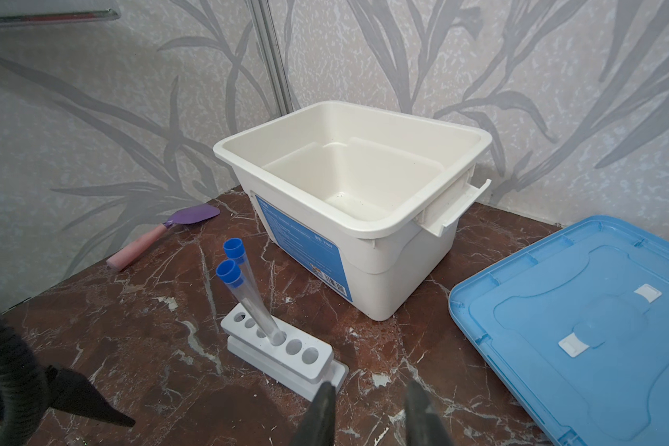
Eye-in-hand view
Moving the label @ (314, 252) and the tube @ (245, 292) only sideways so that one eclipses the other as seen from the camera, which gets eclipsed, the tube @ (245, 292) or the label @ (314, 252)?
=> the label
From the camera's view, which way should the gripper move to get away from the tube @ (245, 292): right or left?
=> right
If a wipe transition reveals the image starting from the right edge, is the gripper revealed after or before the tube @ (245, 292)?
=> before
